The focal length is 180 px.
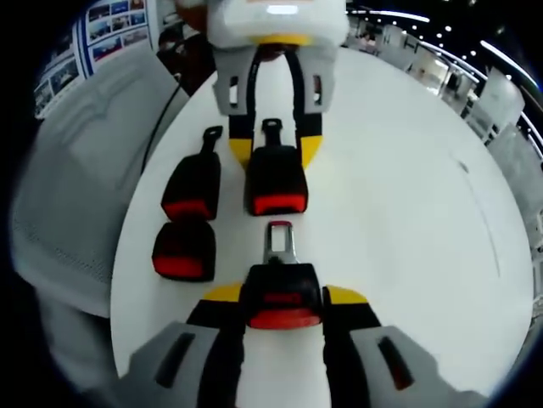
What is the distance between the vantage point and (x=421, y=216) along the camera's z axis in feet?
0.542

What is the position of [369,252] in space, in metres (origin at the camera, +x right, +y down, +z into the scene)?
(0.085, 0.041, 0.146)

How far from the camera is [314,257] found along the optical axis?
14.6 cm

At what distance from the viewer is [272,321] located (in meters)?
0.099

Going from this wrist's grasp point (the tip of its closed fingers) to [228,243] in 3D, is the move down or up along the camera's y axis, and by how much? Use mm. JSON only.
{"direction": "up", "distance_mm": 31}

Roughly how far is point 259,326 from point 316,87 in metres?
0.183

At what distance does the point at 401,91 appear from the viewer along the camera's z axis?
41.8 cm

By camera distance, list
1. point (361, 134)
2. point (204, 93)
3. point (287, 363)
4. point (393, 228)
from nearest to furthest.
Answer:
point (287, 363)
point (393, 228)
point (361, 134)
point (204, 93)

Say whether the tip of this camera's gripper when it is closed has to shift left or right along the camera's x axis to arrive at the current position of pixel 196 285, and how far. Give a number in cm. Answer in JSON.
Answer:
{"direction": "left", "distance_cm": 7.2}

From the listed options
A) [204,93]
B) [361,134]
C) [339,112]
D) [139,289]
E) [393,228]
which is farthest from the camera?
[204,93]

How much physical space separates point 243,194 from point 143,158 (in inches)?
7.01

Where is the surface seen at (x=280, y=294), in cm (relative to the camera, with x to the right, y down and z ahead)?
(0.2, 5.5, 10.6)

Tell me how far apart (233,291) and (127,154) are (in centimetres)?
26.1

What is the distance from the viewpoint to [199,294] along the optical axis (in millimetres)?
128

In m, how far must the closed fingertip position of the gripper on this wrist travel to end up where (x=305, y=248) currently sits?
0.042

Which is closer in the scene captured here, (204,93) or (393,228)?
(393,228)

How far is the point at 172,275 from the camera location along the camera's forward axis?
0.384ft

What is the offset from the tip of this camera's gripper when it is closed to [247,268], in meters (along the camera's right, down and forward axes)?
(-0.028, -0.013, 0.016)

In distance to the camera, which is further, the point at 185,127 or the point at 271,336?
the point at 185,127

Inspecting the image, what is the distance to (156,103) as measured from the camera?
0.245 m

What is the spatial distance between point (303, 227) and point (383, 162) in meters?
0.151

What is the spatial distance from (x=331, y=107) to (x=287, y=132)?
4.89 inches

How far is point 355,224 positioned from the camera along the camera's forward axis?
16.1 centimetres

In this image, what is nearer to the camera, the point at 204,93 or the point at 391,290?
the point at 391,290

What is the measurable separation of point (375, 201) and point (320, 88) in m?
0.128

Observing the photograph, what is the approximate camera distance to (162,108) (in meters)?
0.263

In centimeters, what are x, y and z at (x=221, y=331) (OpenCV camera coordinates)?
(-2.3, 5.0, 5.9)
